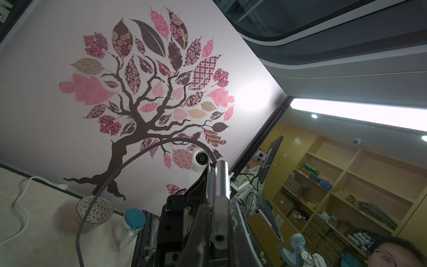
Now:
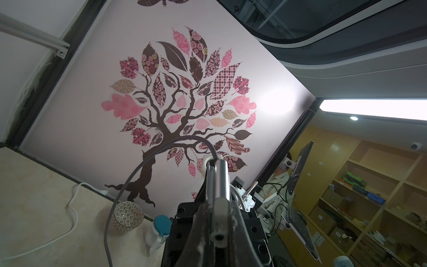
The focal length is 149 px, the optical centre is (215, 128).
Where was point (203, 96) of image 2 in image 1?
[181, 85]
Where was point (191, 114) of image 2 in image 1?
[168, 103]
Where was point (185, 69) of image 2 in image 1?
[163, 55]
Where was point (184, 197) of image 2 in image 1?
[159, 189]
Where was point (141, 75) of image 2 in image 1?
[111, 56]
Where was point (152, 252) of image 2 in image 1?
[122, 247]
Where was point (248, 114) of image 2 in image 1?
[226, 107]
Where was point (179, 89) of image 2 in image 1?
[155, 76]
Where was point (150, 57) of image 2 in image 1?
[122, 35]
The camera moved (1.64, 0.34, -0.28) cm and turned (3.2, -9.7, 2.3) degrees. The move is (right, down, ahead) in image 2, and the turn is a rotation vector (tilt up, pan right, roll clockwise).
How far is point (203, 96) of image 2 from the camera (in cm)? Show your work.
In image 1: (181, 85)
Lens distortion: small
Corrected for the turn = (181, 85) rotated by (-3.2, 9.7, -2.3) degrees = (206, 96)
Disparity in x = 206 - 203 = 3 px, too small to triangulate
Depth by eye ≈ 71.3 cm
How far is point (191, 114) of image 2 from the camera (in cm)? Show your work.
In image 1: (168, 103)
Lens distortion: small
Corrected for the turn = (168, 103) rotated by (-3.2, 9.7, -2.3) degrees = (194, 114)
Disparity in x = 194 - 191 = 3 px, too small to triangulate
Depth by eye ≈ 71.8 cm
